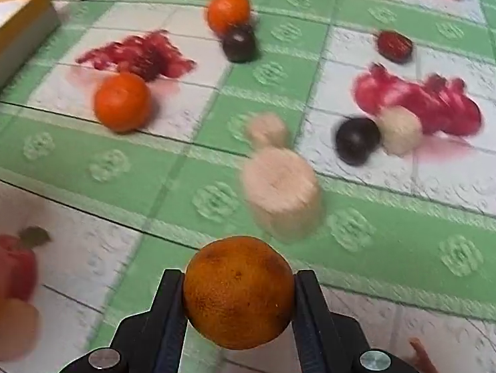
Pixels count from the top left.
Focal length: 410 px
If a background remover erased everything farther away than the nearer of the pale rough chunk seen at (265,128) and the orange seen at (238,285), would the pale rough chunk seen at (265,128) survive?
1: yes
2: no
2

First claim: the beige chunk seen at (279,183) is nearer the camera than the orange seen at (238,285). Second claim: the orange seen at (238,285) is nearer the camera than the beige chunk seen at (279,183). Which is true, the first claim or the second claim?
1: the first claim
2: the second claim
2

Moving your eyes upward from the bottom of the picture, which do you hit first: the orange seen at (238,285) or the beige chunk seen at (279,183)?
1: the beige chunk
2: the orange
2

